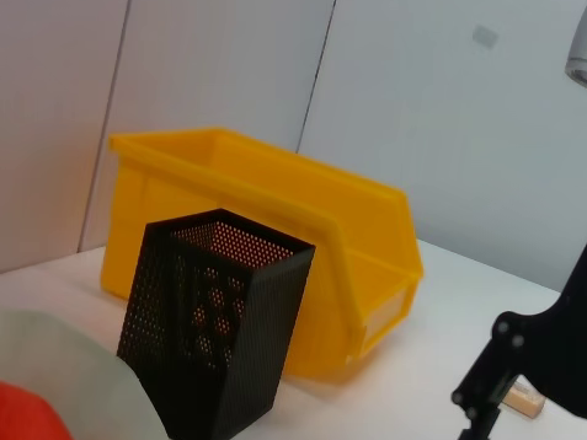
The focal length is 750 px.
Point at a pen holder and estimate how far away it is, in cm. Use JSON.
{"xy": [219, 278], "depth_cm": 39.3}
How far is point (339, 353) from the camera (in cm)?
49.5
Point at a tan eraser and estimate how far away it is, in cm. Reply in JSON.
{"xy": [523, 398], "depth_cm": 55.7}
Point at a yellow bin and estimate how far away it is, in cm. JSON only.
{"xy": [176, 173], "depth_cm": 51.6}
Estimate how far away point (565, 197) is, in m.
0.936
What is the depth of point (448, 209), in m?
0.975
